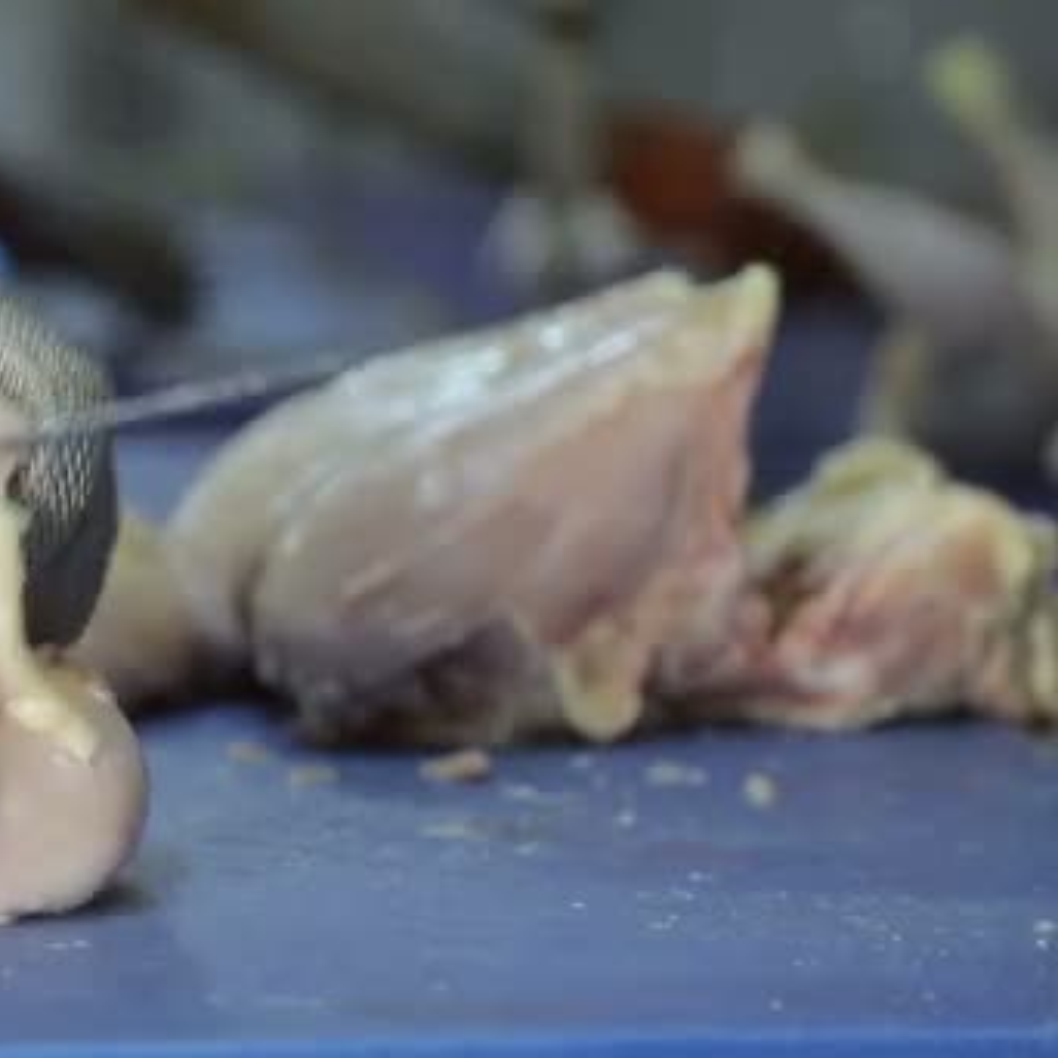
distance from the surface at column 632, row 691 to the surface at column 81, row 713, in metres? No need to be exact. 0.3 meters.
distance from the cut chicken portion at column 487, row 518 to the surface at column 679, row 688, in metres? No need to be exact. 0.1 meters.
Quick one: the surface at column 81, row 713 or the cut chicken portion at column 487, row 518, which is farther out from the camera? The cut chicken portion at column 487, row 518.
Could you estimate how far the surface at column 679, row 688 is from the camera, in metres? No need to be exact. 1.2 meters.
